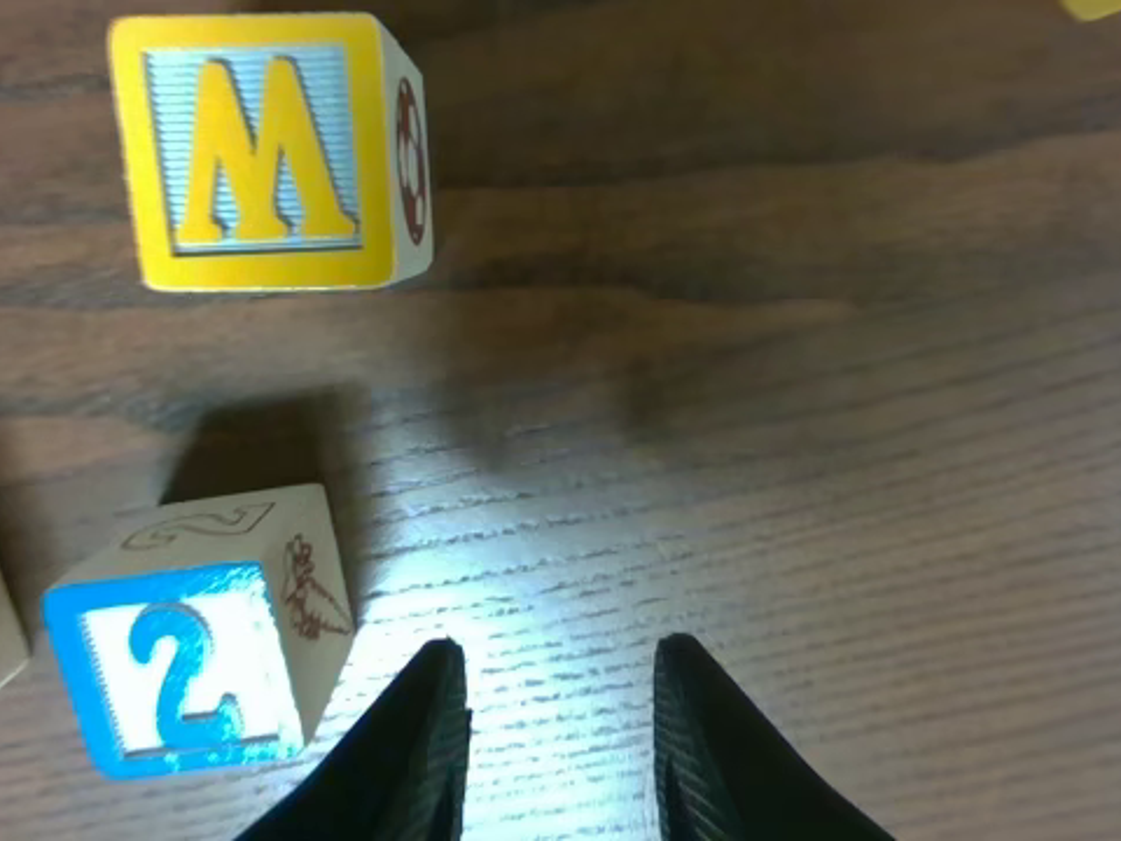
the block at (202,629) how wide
Close to 41 mm.

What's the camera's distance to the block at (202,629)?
About 99 mm from the camera.

